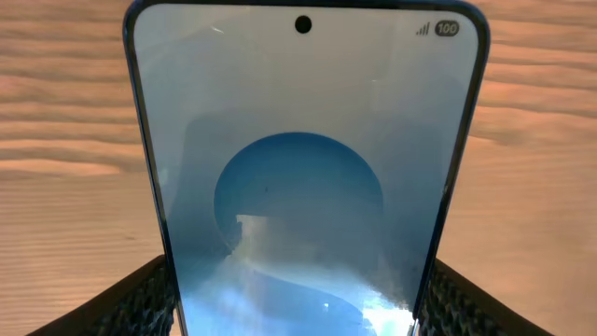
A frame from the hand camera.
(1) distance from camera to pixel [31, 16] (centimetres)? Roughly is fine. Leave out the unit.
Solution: 14
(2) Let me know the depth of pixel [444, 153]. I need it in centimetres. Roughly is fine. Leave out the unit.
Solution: 7
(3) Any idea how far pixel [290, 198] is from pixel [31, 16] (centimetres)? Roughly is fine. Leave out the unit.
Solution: 16
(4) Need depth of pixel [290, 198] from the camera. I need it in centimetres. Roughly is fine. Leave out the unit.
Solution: 8
